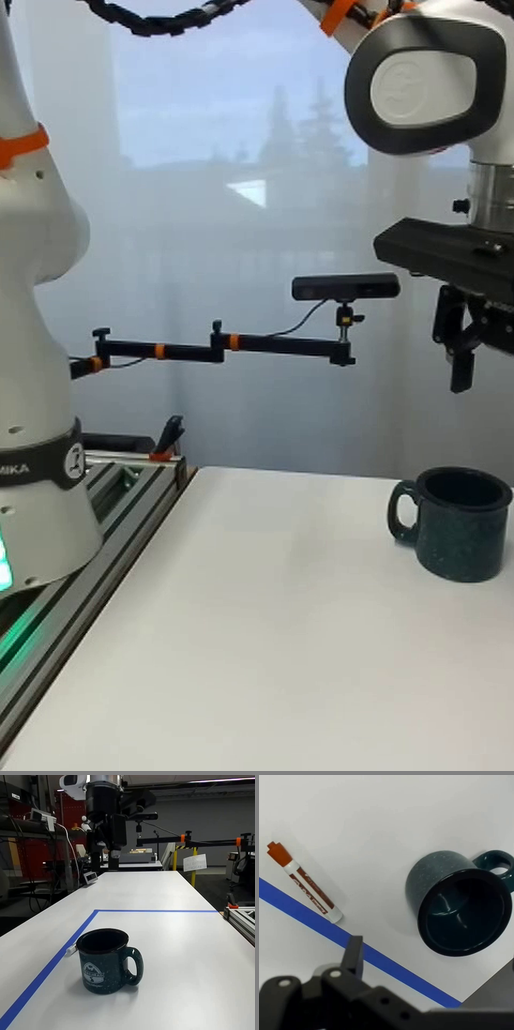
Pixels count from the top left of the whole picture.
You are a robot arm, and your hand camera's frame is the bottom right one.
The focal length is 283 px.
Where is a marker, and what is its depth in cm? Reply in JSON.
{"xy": [309, 886], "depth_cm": 34.1}
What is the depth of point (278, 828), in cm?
31.5
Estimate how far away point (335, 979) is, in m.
0.111
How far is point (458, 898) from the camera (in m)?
0.363
